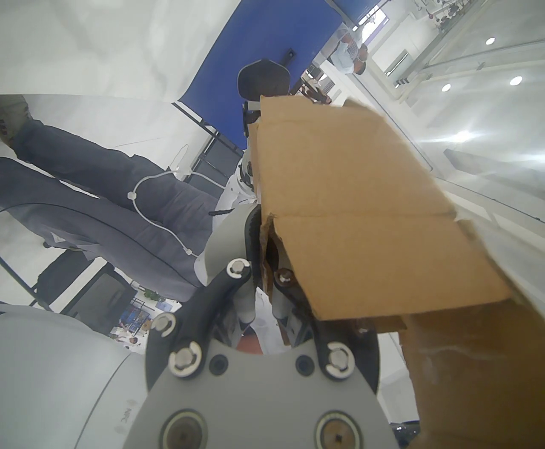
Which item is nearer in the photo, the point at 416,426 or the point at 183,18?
the point at 183,18

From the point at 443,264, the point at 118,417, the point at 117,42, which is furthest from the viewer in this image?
the point at 118,417

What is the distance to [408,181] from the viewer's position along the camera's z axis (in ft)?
0.34

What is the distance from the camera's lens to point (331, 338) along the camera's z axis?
6.6 cm

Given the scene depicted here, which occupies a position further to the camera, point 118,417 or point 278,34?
point 278,34

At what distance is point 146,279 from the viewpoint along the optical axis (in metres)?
0.67

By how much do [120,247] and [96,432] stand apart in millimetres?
511

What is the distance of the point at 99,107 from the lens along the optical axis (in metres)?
1.12

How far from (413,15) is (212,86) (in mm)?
7273

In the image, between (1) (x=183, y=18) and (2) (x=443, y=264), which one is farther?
(1) (x=183, y=18)

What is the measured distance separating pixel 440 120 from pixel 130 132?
22.052 ft

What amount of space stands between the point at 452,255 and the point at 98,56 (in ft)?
1.13

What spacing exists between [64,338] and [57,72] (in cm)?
34.2

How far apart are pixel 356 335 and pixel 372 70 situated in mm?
6480

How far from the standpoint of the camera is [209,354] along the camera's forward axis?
61 millimetres

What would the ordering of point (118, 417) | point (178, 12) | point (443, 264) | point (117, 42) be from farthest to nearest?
point (178, 12) > point (118, 417) > point (117, 42) > point (443, 264)

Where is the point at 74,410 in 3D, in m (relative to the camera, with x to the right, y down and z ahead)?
(-0.229, 0.225, 0.216)

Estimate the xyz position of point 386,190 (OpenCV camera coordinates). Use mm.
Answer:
(60, -17, 99)

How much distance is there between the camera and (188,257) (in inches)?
27.69

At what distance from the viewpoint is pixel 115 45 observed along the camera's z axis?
21.3cm

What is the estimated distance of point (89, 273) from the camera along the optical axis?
1399 mm

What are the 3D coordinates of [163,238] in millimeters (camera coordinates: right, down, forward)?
(-343, 49, 687)

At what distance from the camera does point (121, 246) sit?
62.5 cm
